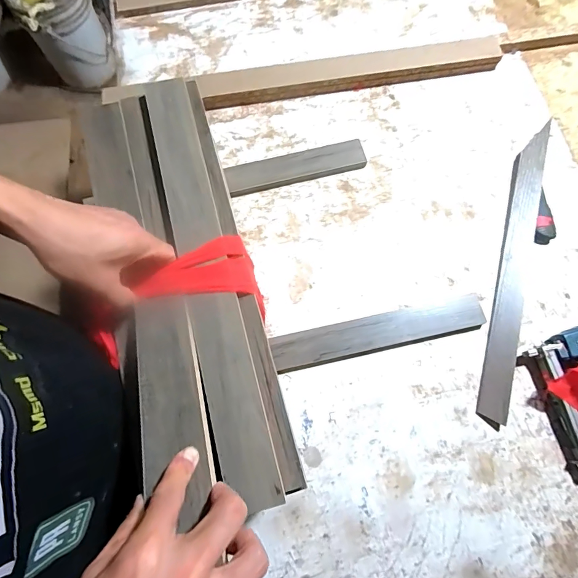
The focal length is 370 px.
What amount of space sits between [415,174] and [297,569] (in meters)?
0.643

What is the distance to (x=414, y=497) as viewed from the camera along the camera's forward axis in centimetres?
51.9

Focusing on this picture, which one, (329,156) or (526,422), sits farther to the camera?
(329,156)

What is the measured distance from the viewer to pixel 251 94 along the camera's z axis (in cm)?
70.0

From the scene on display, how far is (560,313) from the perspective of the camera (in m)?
0.594

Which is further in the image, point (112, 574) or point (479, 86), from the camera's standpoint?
point (479, 86)

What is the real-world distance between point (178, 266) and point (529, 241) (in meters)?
0.568

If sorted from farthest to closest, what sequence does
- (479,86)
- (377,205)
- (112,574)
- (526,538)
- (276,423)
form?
(479,86)
(377,205)
(526,538)
(276,423)
(112,574)

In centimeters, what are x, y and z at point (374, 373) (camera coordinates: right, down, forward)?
(13.0, 12.9, 57.0)

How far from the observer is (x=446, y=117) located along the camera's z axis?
71.2cm

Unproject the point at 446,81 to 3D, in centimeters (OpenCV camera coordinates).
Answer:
(30.9, -40.7, 73.4)

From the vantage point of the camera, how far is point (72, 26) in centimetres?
146.0

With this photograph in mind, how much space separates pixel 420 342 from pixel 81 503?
1.564ft

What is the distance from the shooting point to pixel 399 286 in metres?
0.607

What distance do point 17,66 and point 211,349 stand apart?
2.105 m

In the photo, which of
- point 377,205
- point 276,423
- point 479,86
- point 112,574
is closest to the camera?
point 112,574

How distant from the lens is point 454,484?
1.717ft

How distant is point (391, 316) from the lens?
1.903 feet

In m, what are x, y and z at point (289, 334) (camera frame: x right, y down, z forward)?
(0.001, 0.069, 0.571)

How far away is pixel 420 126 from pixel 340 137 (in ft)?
0.498

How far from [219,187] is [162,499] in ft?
1.084

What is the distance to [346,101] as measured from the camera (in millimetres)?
722
